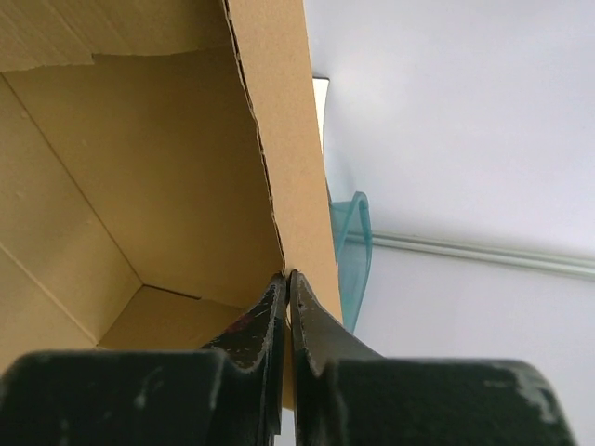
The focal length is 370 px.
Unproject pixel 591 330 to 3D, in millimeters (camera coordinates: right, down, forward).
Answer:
(526, 186, 644)

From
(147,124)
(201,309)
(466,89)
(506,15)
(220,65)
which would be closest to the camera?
(220,65)

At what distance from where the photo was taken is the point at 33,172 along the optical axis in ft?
0.728

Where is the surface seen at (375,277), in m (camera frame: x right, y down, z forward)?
(0.173, 0.114, 0.811)

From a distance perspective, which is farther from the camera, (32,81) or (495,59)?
(495,59)

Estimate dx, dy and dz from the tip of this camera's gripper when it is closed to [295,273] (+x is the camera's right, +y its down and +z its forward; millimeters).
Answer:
(3, -2, -13)

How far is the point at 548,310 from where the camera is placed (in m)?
0.681

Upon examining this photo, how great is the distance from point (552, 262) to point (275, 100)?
80.1 cm

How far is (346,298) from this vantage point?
76.5cm

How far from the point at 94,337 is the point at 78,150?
14.5 cm

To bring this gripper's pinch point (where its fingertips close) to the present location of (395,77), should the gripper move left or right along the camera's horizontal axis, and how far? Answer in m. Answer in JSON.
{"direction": "right", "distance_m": 0.152}

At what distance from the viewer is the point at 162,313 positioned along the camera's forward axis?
29.9 cm

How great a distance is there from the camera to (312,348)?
7.3 cm

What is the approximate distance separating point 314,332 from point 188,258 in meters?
0.207

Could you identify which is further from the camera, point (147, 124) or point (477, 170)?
point (477, 170)

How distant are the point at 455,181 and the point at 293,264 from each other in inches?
23.77

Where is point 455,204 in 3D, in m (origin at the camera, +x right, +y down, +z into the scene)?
(0.310, -0.042, 0.713)

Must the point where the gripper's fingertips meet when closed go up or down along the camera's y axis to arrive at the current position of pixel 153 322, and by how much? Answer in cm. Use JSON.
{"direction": "down", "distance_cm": 5.8}

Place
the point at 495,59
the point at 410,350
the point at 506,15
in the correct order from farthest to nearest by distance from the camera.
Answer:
the point at 410,350
the point at 495,59
the point at 506,15

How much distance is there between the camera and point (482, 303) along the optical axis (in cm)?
71.9

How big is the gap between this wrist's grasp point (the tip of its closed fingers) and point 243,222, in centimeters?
8.7

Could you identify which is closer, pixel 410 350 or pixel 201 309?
pixel 201 309

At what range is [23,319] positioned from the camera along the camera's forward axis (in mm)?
225

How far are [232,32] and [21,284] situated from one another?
21.6cm

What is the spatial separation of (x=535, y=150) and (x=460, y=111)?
137 millimetres

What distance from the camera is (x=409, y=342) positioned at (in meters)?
0.704

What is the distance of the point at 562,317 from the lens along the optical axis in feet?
2.194
